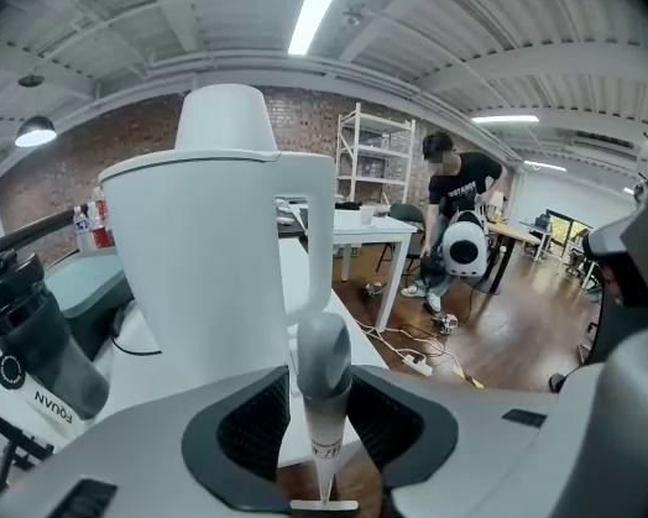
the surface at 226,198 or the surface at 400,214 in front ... The surface at 226,198
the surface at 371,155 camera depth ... 3.0 m
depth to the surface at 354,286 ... 1.9 m
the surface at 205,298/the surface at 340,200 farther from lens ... The surface at 340,200
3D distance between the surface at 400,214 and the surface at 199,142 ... 2.0 m
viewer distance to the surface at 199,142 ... 0.2 m
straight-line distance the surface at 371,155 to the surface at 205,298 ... 3.6 m
